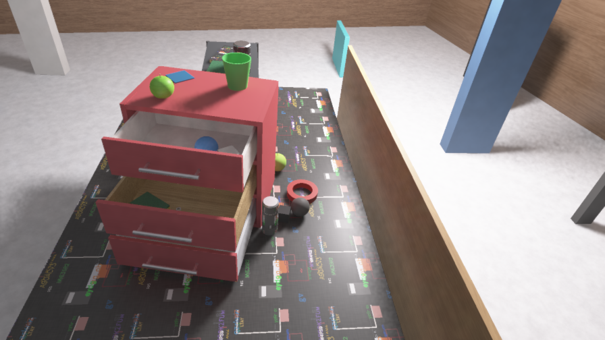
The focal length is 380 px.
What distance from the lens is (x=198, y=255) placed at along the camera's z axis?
104.4 centimetres

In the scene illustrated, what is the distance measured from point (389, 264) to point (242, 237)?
1.884ft

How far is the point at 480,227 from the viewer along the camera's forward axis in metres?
2.240

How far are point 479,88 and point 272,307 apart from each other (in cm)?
211.1

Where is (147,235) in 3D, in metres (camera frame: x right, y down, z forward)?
(-0.390, 0.164, 0.961)

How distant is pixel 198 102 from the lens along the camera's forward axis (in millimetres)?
1090

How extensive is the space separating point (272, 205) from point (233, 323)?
35.7 centimetres

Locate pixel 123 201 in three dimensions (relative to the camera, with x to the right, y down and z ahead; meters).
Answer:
(-0.507, 0.089, 1.079)

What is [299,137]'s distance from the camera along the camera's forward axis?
1.740 m

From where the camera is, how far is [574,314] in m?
1.826

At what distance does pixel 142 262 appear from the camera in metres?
1.096

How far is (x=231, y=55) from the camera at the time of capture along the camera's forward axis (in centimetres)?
116.0

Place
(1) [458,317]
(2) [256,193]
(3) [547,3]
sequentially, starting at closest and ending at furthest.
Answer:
(1) [458,317]
(2) [256,193]
(3) [547,3]

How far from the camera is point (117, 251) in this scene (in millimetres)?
1078

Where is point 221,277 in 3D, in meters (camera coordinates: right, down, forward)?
(-0.233, 0.309, 1.095)

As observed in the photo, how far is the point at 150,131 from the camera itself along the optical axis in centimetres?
118.8

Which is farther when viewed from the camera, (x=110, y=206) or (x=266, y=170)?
(x=266, y=170)

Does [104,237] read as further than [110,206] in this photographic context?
Yes

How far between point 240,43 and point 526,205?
204.3 centimetres

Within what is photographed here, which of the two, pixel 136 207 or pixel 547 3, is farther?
pixel 547 3

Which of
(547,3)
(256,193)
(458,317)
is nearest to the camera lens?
(458,317)

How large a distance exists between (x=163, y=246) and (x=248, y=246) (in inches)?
11.06

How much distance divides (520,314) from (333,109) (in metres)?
1.332
